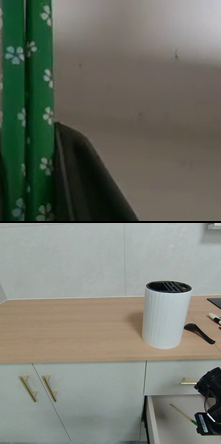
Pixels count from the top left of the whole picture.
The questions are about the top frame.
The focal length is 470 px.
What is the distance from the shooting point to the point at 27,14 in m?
0.120

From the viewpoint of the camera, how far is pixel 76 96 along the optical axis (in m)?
0.381

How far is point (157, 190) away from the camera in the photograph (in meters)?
0.317

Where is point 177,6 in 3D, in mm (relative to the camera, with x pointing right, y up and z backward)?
(44, 73, -359)

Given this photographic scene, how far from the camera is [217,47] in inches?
14.74

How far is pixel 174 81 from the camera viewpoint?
38.4 cm

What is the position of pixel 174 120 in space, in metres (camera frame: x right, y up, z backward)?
(0.048, -0.009, -0.396)

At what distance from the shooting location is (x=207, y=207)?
0.309 m

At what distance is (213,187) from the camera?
0.333m

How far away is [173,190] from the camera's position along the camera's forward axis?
0.321 meters

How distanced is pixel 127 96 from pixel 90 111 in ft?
0.102

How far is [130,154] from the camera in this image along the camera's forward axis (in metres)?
0.355

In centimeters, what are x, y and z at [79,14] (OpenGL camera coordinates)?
(-2.4, 7.0, -35.5)

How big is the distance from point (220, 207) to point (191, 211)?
0.020m
